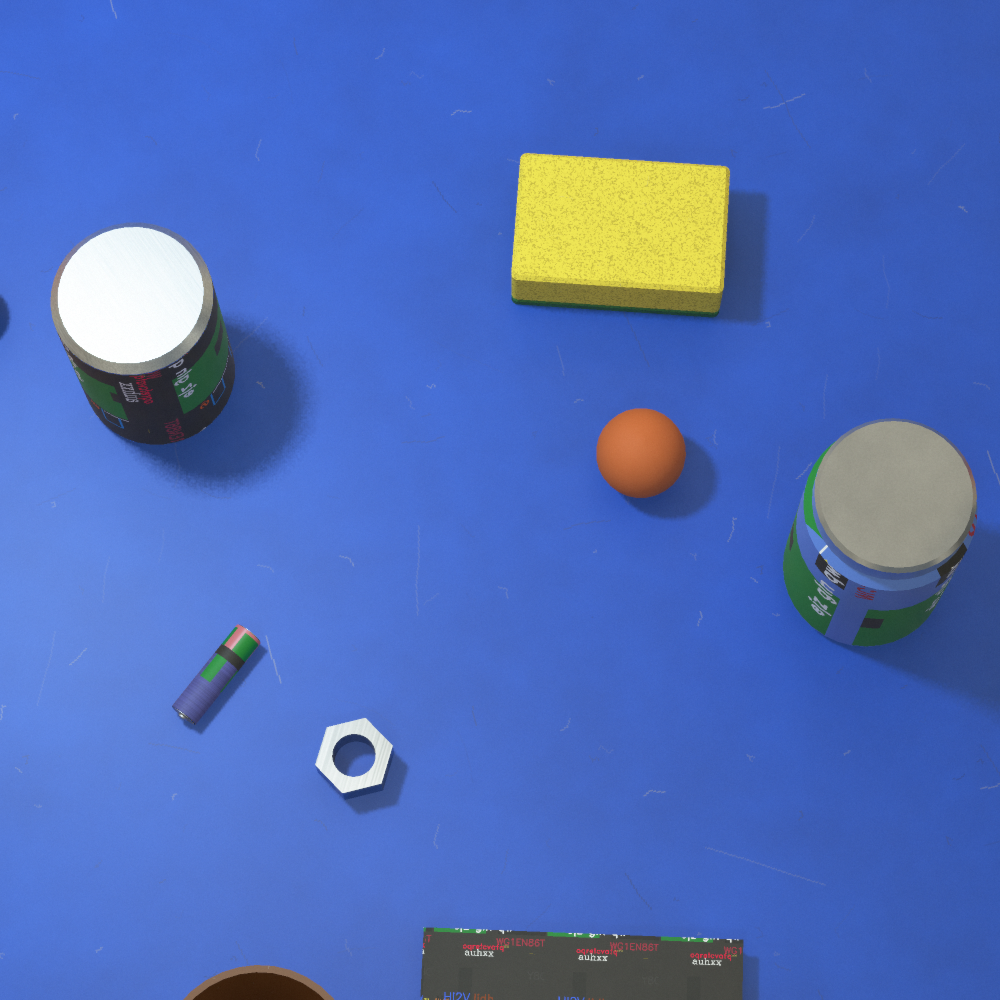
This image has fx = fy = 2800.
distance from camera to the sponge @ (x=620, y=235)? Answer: about 1.35 m
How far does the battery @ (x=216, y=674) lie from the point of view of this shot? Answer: about 1.31 m
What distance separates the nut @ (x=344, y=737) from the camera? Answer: about 1.30 m
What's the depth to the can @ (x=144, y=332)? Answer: about 1.26 m
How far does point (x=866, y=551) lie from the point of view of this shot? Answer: about 1.21 m
